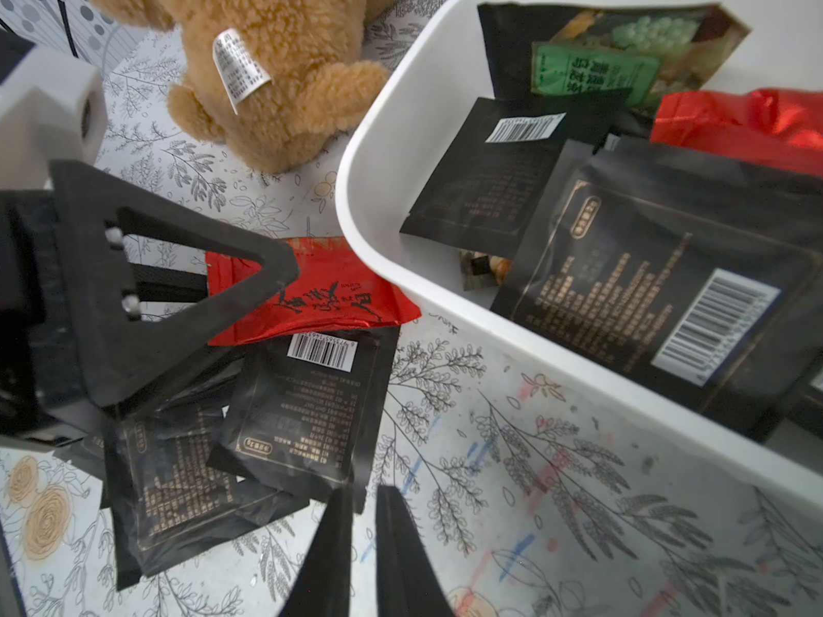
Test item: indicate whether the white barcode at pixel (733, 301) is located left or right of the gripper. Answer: right
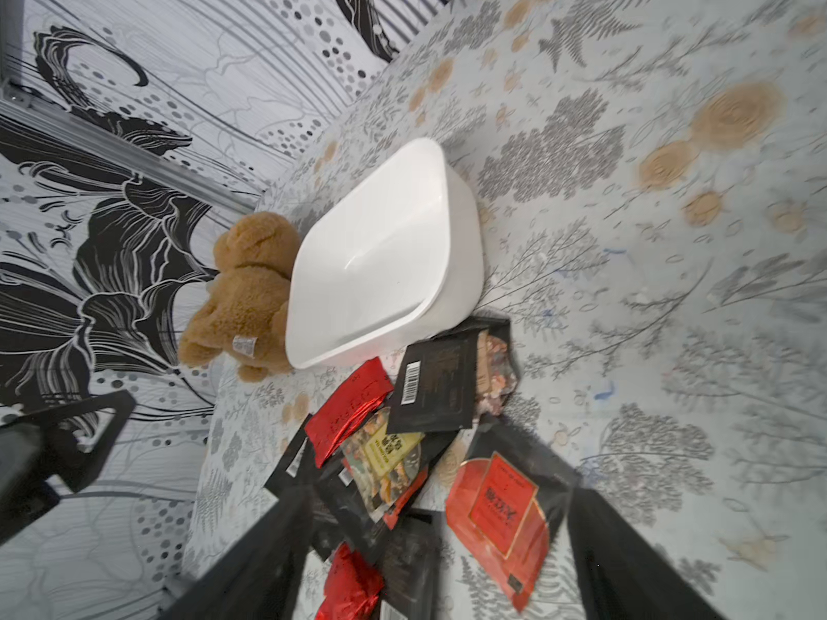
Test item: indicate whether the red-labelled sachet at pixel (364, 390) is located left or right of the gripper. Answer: left
